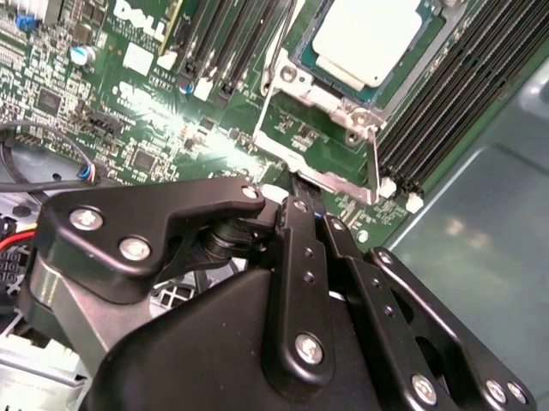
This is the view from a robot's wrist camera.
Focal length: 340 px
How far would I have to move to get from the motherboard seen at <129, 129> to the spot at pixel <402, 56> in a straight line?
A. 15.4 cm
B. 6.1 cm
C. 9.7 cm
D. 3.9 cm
A
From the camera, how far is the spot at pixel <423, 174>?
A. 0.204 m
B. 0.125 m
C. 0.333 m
A
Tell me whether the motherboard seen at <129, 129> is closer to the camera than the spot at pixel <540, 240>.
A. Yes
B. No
B
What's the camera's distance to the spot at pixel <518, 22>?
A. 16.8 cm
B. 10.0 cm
A
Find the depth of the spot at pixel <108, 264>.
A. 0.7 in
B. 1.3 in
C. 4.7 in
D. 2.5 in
D
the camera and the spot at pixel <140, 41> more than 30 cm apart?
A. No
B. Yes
A
